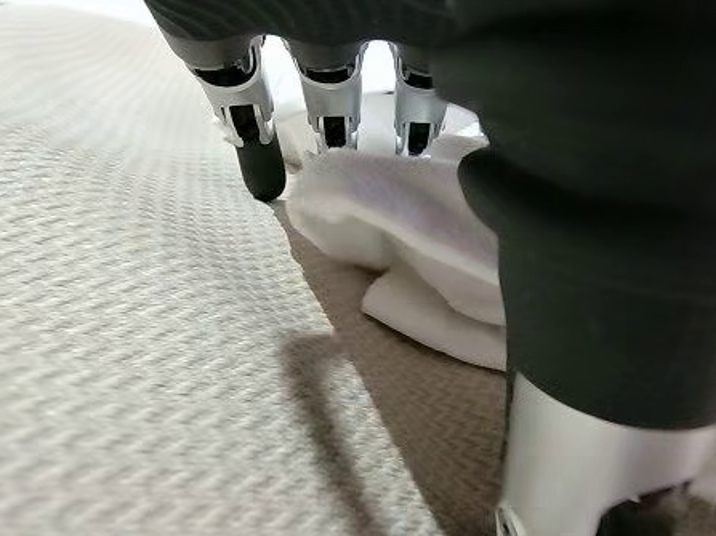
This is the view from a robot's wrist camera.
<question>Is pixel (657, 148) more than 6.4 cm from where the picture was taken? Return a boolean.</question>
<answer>False</answer>
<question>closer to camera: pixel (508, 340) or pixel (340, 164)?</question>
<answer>Pixel (508, 340)</answer>
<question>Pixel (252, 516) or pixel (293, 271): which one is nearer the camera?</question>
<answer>Pixel (252, 516)</answer>
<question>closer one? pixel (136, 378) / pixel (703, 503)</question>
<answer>Pixel (703, 503)</answer>
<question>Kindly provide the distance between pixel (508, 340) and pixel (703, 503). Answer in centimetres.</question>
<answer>Approximately 4.2 cm</answer>
